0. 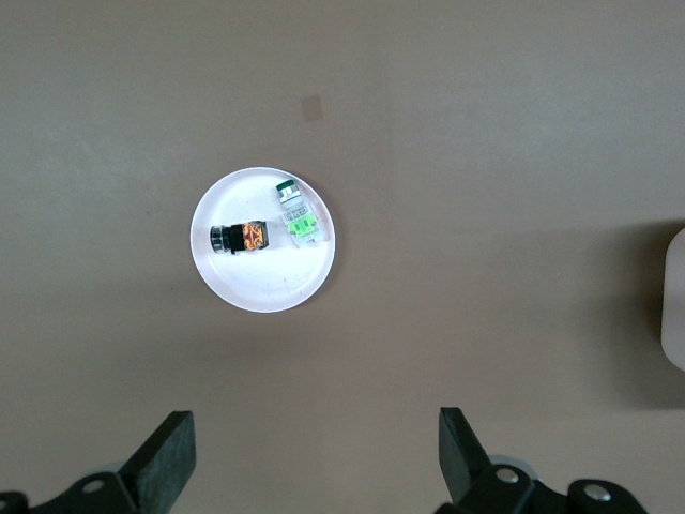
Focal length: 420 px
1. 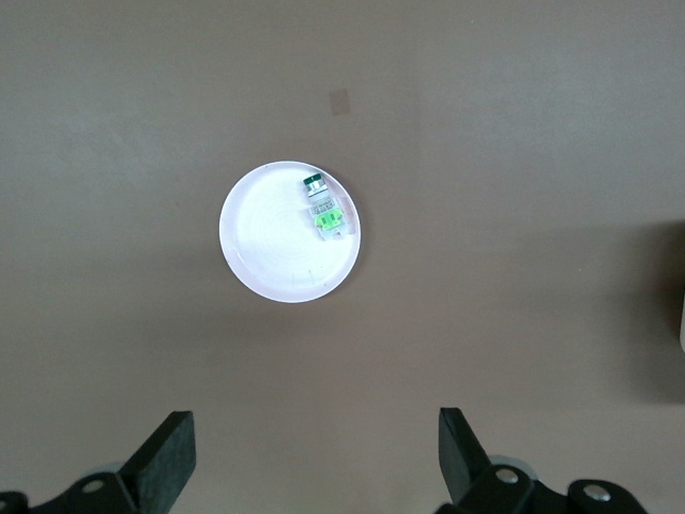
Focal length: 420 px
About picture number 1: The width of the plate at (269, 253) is 7in.
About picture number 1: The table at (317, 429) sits 24in from the camera.
